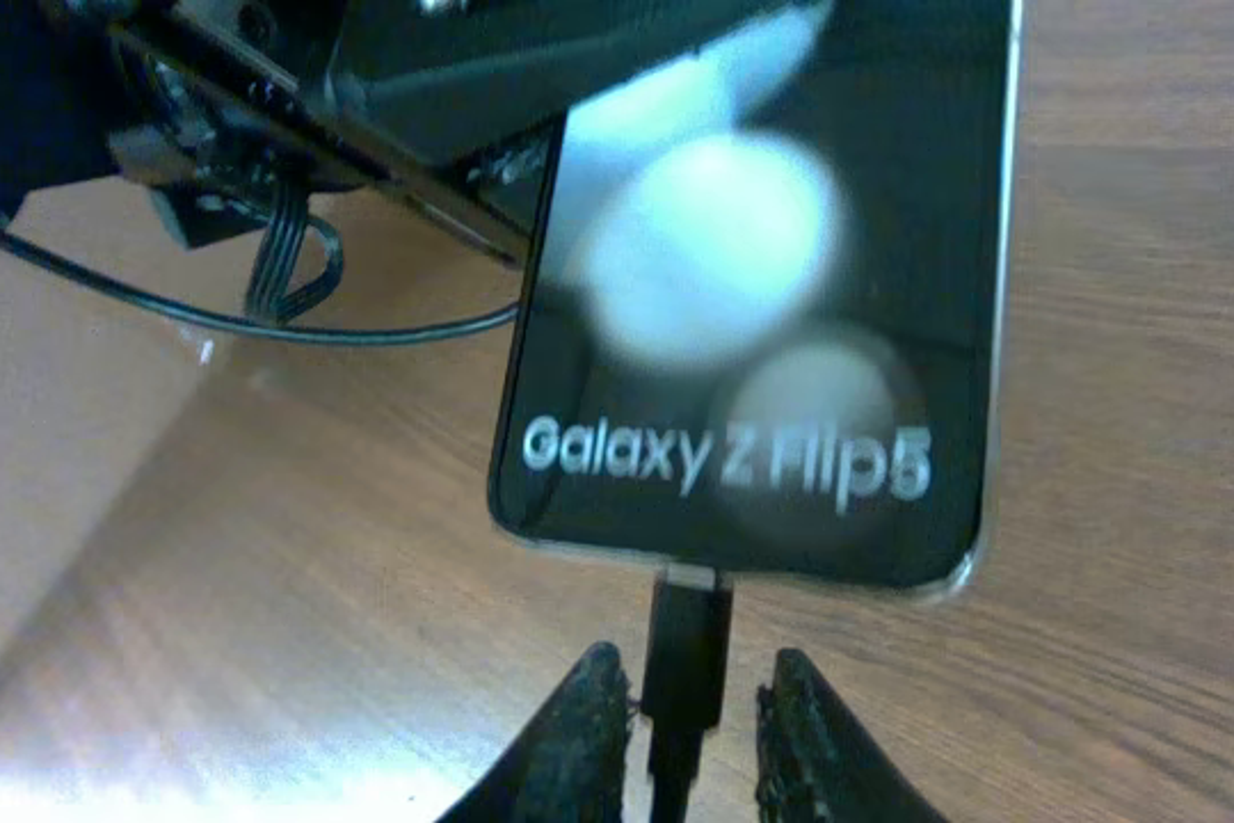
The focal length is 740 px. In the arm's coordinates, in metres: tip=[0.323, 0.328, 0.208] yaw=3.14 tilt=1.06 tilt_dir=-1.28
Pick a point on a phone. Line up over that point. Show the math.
Phone: at (746, 433)
Going straight down, the gripper lands at: (706, 684)
Gap right in the picture: about 0.013 m
Gap up in the picture: about 0.027 m
Picture right, in the arm's axes = (cos(yaw), sin(yaw)) = (cos(3.14), sin(3.14)) = (-1.000, 0.002)
Picture up, in the arm's axes = (-sin(yaw), cos(yaw)) = (-0.002, -1.000)
Move = gap right * picture right + gap up * picture up = 0.013 * (-1.000, 0.002) + 0.027 * (-0.002, -1.000) = (-0.013, -0.027) m
New position = tip + move = (0.323, 0.328) + (-0.013, -0.027) = (0.310, 0.301) m
Distance to move = sqrt((-0.013)^2 + (-0.027)^2) = 0.030 m
Lined up already (within 0.02 m)? 0.030 >= 0.02, so no
